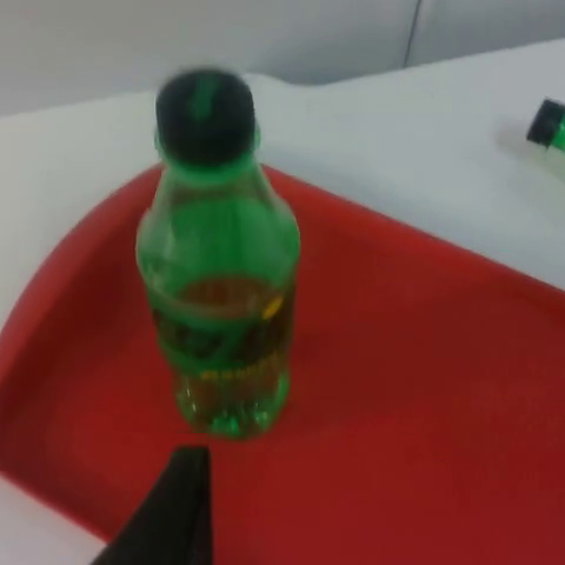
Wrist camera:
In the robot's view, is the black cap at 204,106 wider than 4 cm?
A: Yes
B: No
B
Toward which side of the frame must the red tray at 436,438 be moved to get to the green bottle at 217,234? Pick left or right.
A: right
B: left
B
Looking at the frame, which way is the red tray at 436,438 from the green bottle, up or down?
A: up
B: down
B
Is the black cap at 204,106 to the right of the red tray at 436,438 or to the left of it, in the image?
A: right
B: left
B
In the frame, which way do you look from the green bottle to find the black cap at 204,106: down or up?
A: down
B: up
B
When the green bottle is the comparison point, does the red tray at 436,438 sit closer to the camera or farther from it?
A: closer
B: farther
B
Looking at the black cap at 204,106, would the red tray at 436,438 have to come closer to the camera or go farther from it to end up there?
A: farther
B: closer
B
